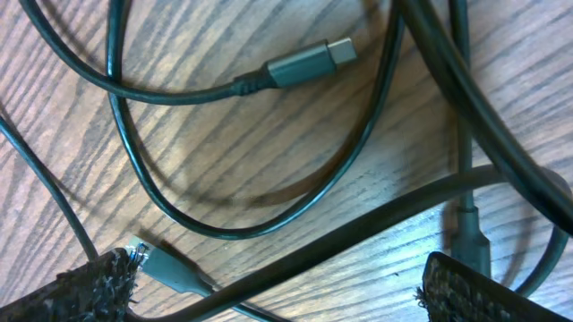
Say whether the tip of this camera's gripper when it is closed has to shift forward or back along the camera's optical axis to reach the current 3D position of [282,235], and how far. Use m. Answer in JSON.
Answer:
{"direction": "forward", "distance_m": 0.040}

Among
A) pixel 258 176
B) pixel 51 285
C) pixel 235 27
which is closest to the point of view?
pixel 51 285

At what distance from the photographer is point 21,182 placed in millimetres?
159

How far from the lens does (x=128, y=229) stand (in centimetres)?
15.5

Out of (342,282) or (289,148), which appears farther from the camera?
(342,282)

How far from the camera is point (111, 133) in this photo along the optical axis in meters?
0.133

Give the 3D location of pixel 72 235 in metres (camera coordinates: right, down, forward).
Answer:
(-0.124, 0.045, 0.168)

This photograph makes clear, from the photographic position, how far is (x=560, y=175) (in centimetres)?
9.9

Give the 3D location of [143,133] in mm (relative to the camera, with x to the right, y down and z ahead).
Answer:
(-63, -11, 129)

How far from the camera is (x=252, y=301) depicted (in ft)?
0.511

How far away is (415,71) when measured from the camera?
0.096 m

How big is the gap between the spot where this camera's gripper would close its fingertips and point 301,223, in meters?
0.036

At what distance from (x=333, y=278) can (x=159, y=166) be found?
0.097m

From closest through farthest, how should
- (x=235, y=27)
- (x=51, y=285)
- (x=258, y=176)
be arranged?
1. (x=51, y=285)
2. (x=235, y=27)
3. (x=258, y=176)

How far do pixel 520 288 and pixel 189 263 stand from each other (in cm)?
15.1

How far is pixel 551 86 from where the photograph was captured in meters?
0.089

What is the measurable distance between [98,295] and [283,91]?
84mm

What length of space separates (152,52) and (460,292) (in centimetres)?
13.0

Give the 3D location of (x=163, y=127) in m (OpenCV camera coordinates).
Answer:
(-0.052, -0.014, 0.126)

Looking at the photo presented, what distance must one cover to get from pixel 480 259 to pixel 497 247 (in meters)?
0.014

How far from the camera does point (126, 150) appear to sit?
129 mm

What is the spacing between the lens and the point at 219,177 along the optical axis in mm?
129

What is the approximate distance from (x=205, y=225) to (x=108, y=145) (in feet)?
0.194

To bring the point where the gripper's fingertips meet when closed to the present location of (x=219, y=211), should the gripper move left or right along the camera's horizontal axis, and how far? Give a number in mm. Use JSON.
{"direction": "left", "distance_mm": 30}

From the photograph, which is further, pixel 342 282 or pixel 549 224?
pixel 342 282

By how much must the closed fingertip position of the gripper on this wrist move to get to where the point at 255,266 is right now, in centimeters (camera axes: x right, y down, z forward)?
(-1.4, 1.9, 5.1)

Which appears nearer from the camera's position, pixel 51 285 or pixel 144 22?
pixel 51 285
